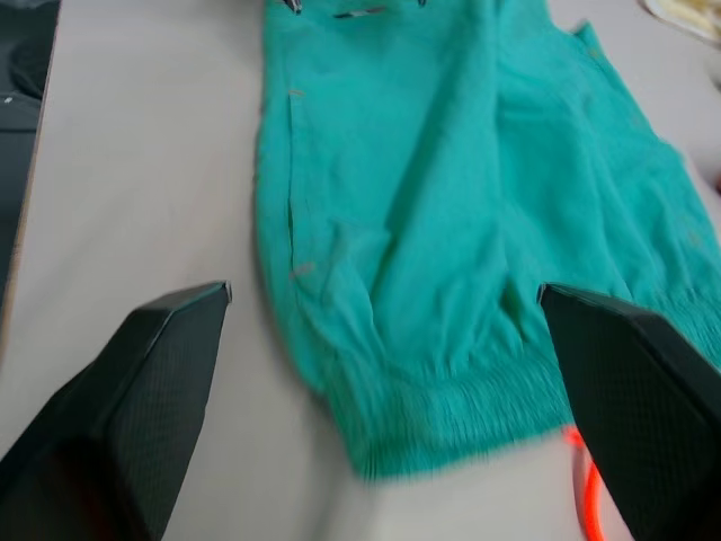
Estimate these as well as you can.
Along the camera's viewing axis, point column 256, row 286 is 18 centimeters out.
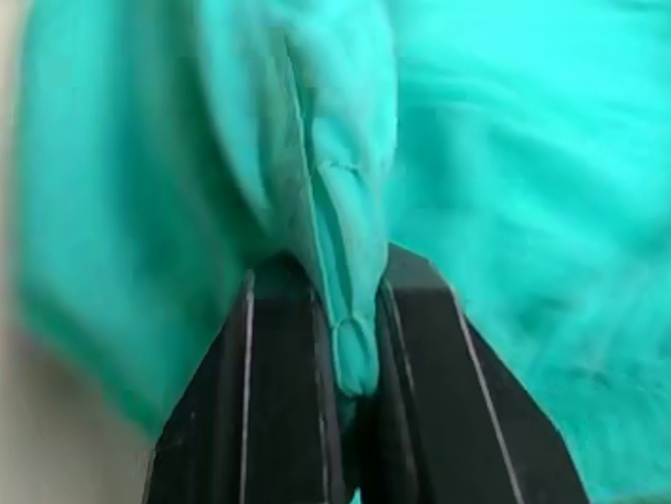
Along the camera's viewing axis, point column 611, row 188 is 22 centimeters out.
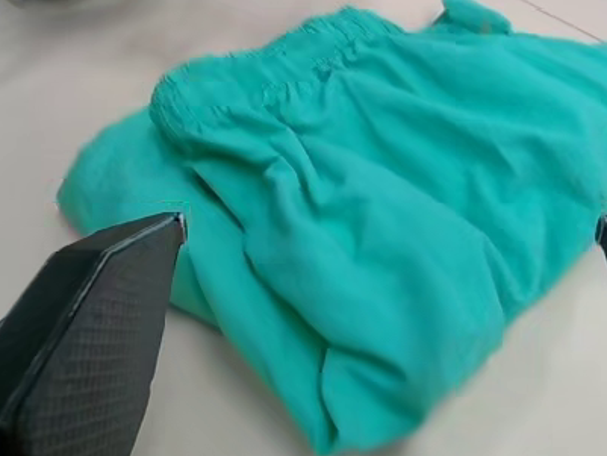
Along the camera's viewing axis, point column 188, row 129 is 24 centimeters out.
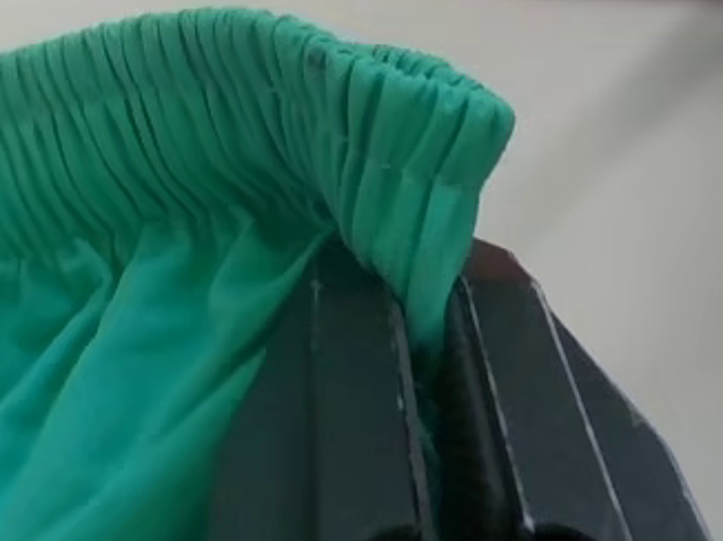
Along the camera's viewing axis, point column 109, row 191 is 11 centimeters out.
